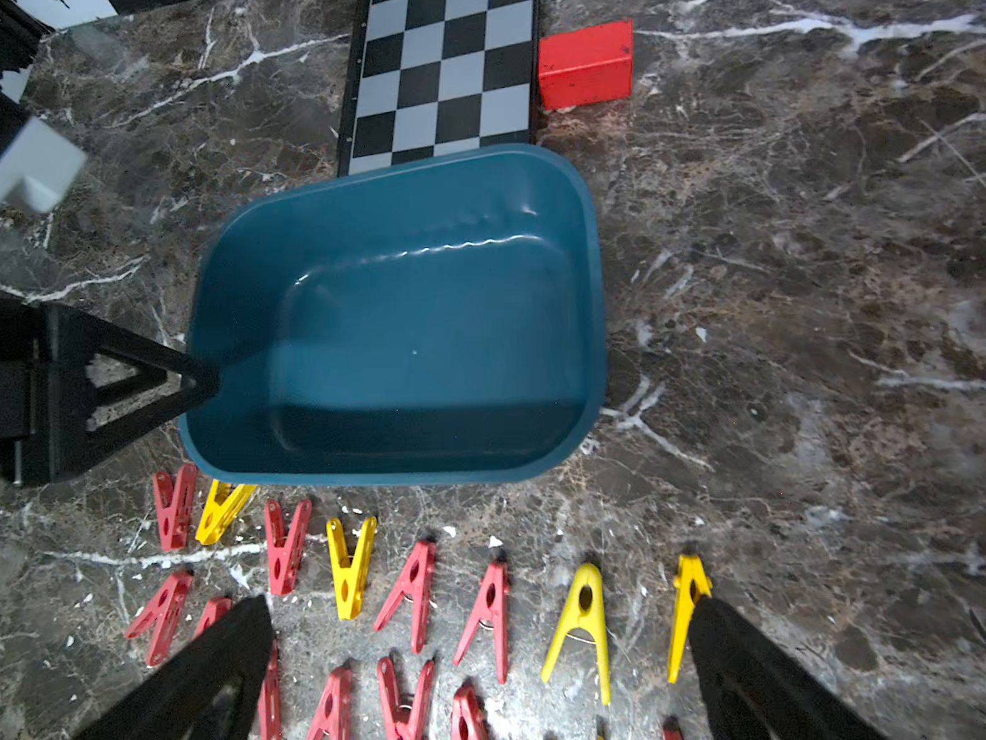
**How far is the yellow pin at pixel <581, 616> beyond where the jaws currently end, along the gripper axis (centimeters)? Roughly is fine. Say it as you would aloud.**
eight centimetres

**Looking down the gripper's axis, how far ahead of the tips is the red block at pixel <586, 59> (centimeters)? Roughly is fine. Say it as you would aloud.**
twenty-six centimetres

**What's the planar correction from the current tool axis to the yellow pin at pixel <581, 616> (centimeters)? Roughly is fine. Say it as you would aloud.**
five centimetres to the right, eleven centimetres down

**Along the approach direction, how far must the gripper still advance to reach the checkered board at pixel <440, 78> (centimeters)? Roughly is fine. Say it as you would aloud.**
twenty-nine centimetres

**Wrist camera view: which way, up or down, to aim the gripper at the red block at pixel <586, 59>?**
up

